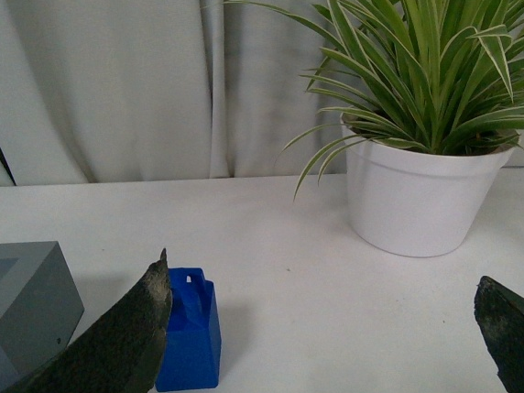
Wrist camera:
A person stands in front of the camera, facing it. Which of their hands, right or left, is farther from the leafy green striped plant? right
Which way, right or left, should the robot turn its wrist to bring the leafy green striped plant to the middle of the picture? right
